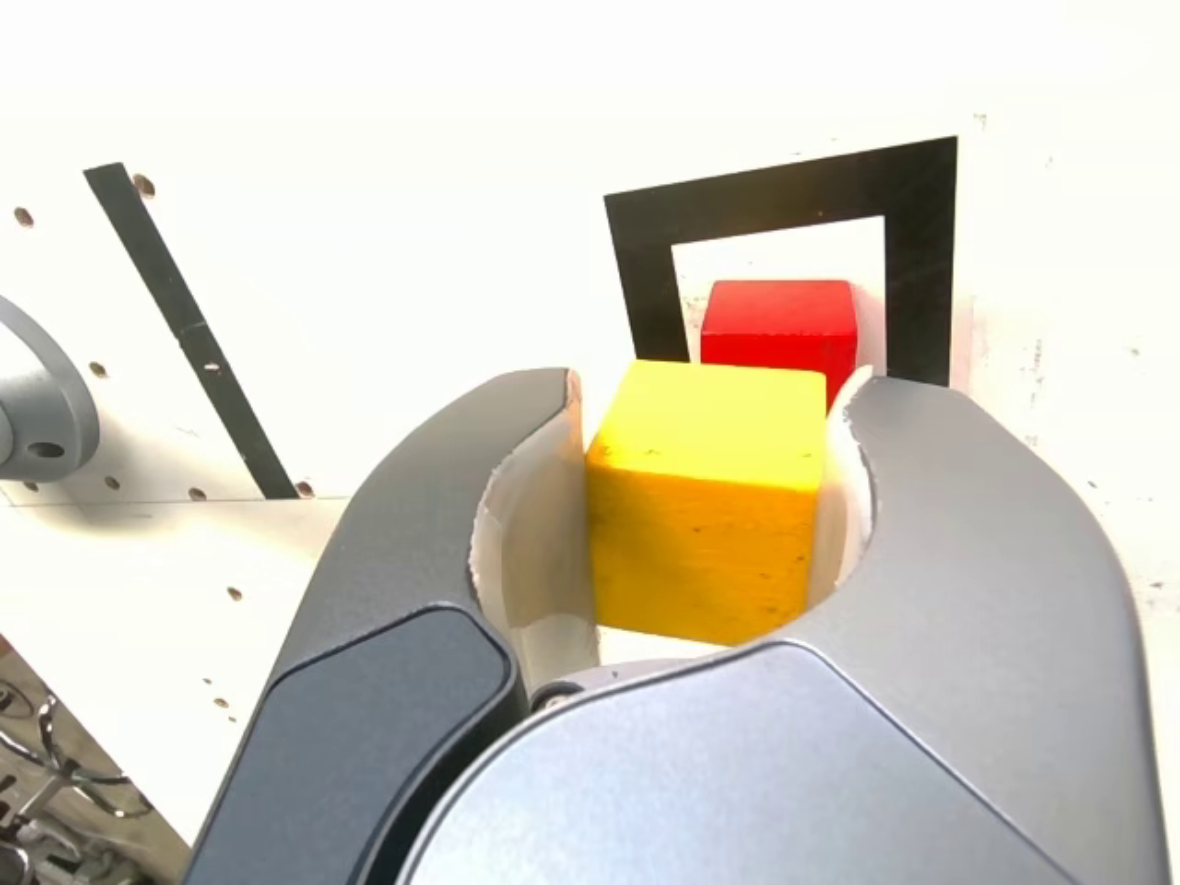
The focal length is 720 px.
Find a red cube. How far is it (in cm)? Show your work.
Position in the image: (777, 323)
Endpoints: (701, 343), (856, 343)
Apparent span = 856 - 701 = 155 px
Physical span ≈ 3.9 cm
Depth = focal length × physical span / apparent span = 720 × 3.9 / 155 = 18.1 cm
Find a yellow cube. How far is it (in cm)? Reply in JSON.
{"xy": [734, 483], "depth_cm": 10.8}
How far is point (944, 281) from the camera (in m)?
0.208
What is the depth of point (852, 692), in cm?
5.8
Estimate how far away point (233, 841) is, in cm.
5.7
